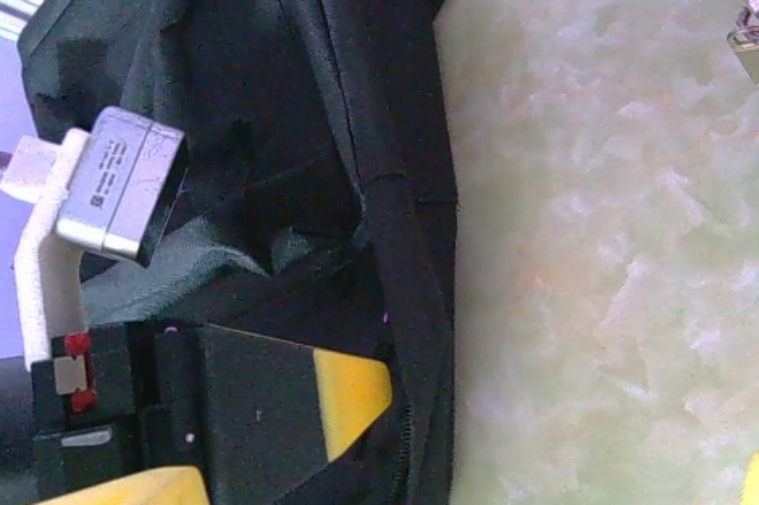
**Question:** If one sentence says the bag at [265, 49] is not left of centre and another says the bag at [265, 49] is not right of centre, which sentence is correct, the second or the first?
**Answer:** the second

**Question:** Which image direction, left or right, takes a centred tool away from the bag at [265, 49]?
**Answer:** right

